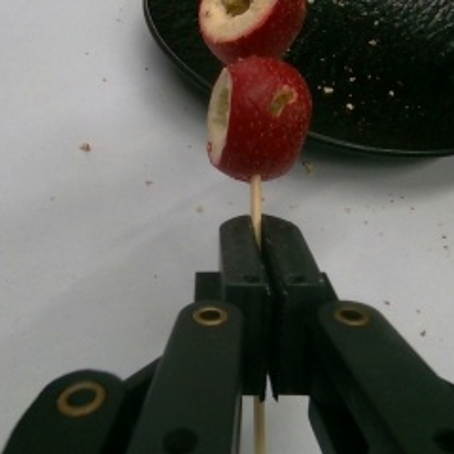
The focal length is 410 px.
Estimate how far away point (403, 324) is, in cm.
14.6
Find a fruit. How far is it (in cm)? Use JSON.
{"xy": [260, 103], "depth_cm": 8.0}
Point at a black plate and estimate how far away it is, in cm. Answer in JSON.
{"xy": [407, 67], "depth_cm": 23.2}
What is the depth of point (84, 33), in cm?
22.2
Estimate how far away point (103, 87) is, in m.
0.198
